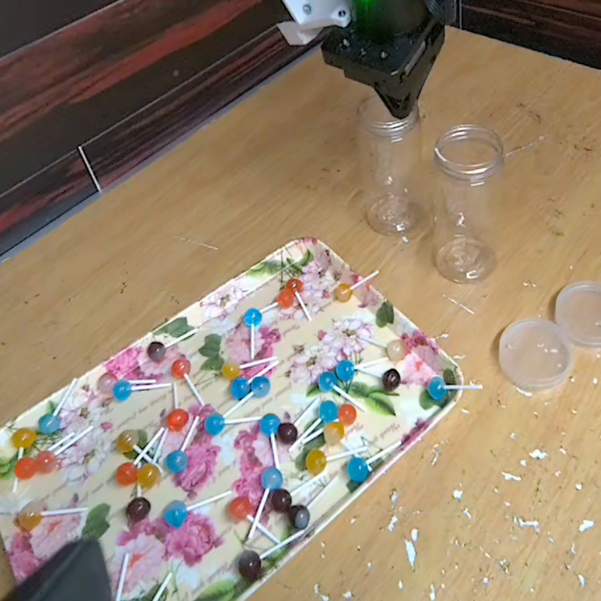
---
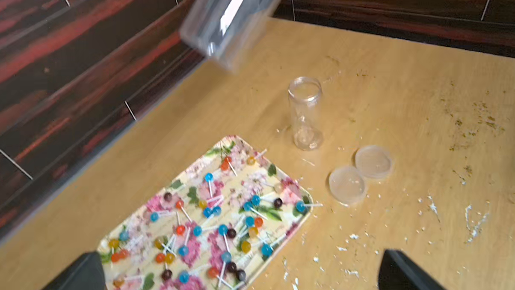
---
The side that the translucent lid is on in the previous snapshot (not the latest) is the right.
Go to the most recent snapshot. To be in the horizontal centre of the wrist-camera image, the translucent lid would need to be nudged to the left.
